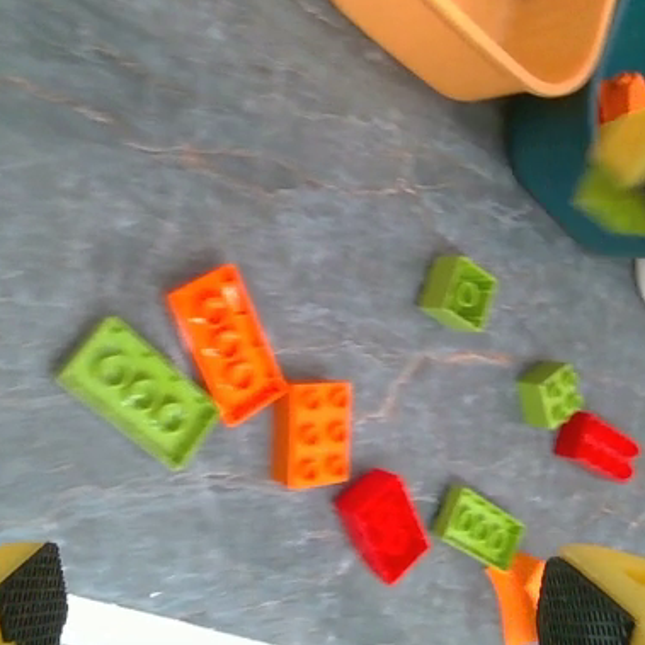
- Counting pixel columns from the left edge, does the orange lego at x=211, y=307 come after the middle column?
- no
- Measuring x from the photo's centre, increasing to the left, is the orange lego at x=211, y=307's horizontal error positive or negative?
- positive
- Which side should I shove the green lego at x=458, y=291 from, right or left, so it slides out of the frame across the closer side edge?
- left
